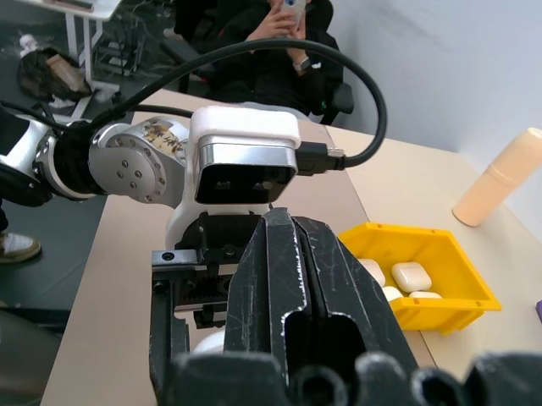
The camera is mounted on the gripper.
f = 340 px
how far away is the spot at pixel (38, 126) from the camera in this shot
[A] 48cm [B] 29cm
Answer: B
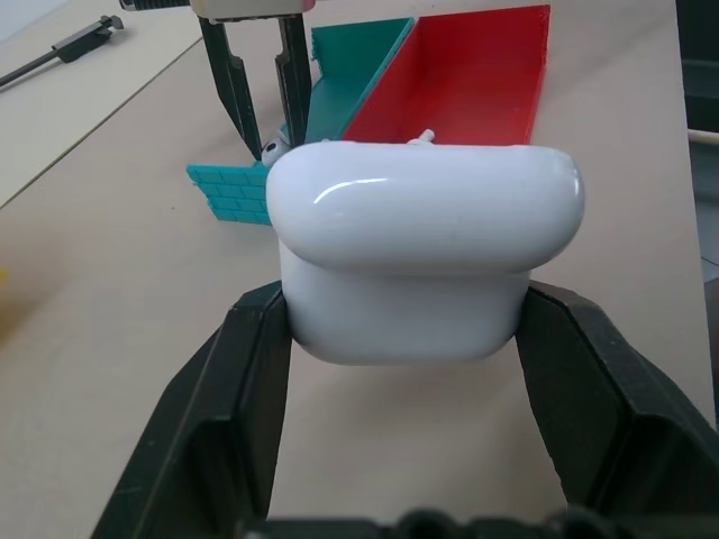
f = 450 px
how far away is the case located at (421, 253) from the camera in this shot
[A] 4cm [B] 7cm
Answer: B
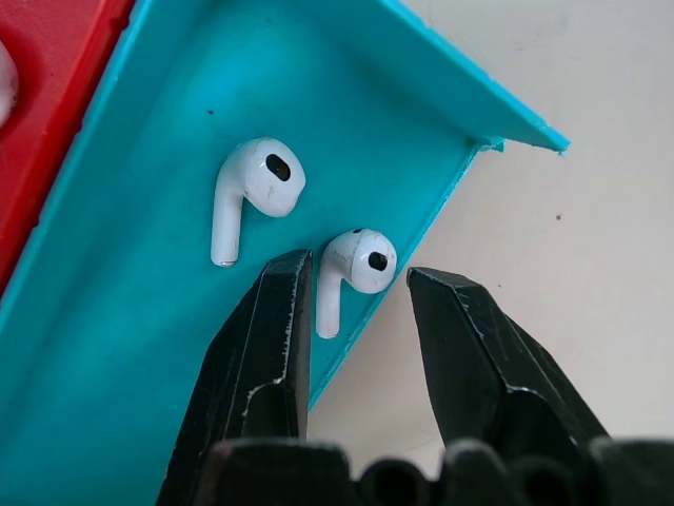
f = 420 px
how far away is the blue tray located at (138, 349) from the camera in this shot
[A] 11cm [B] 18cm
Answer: A
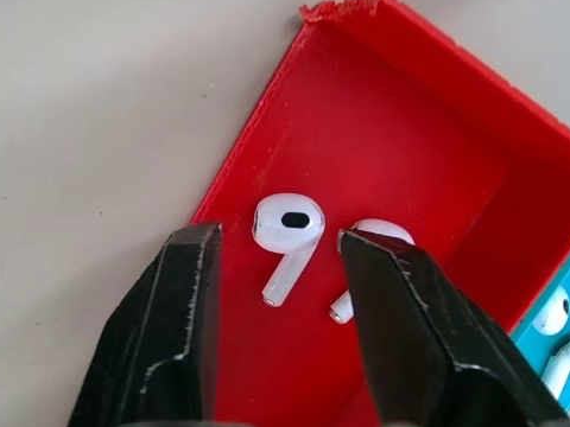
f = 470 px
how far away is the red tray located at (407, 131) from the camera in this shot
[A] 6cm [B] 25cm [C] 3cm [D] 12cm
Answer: D
